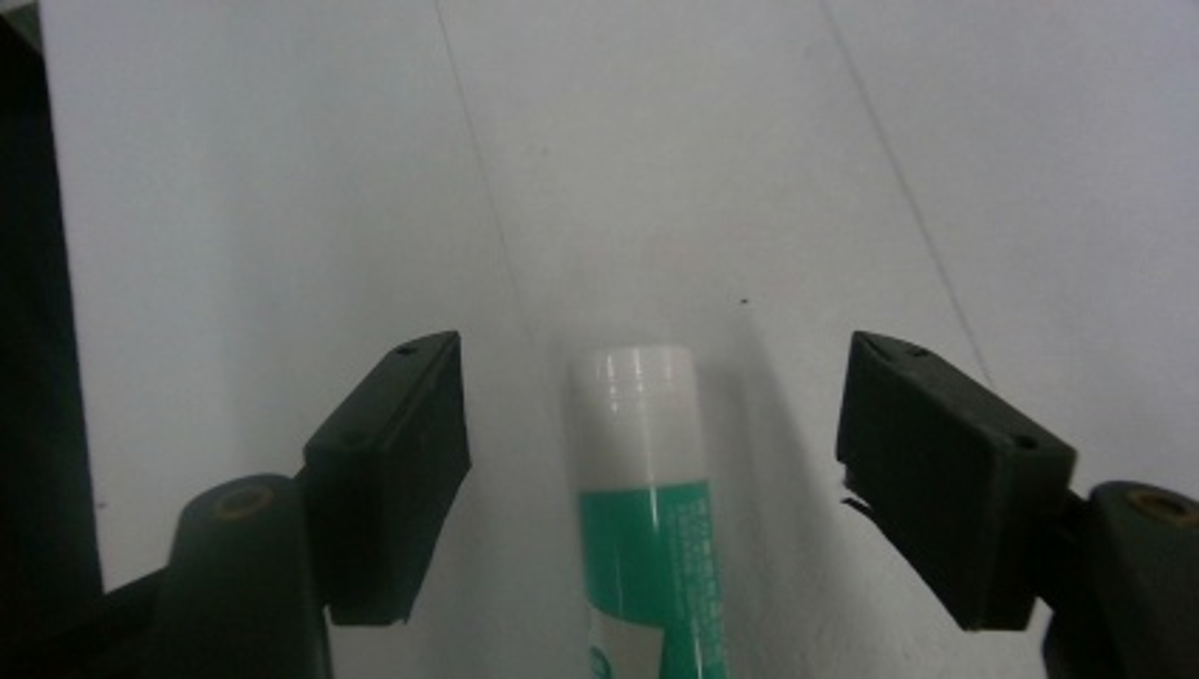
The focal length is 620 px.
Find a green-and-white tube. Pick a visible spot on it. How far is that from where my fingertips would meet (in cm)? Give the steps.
Where the fingertips would meet: pixel (646, 386), depth ≈ 11.2 cm
Green-and-white tube: pixel (637, 434), depth ≈ 10.6 cm
Forward = object depth − fingertip depth = 10.6 − 11.2 = -0.6 cm
Right of the fingertips ≈ -0.2 cm
Down from the fingertips ≈ 0.8 cm
Distance = √(forward² + right² + down²) = √((-0.6)² + (-0.2)² + 0.8²) = 1.0 cm
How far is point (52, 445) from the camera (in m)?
0.146
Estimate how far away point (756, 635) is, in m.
0.123
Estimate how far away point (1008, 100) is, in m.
0.138
